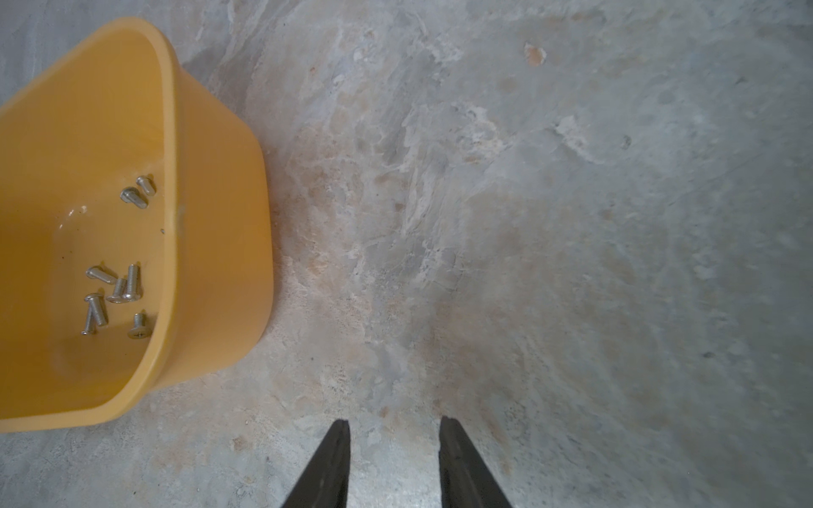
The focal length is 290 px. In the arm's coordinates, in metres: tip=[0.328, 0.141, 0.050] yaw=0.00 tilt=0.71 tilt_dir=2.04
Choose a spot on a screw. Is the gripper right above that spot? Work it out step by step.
Screw: at (94, 299)
Spot straight below the gripper: (426, 400)
Offset right in the picture: about -0.256 m
Offset up in the picture: about 0.047 m
Picture right, in the arm's axes = (cos(yaw), sin(yaw)) = (cos(0.00), sin(0.00)) = (1.000, 0.000)
Picture up, in the arm's axes = (-sin(yaw), cos(yaw)) = (0.000, 1.000)
Move = offset right * picture right + offset up * picture up = -0.256 * (1.000, 0.000) + 0.047 * (0.000, 1.000) = (-0.256, 0.047) m
Goal = tip + move = (0.328, 0.141) + (-0.256, 0.047) = (0.072, 0.188) m
Length of the move = sqrt((-0.256)^2 + 0.047^2) = 0.260 m
Lined up (within 0.02 m)? 0.260 >= 0.02, so no
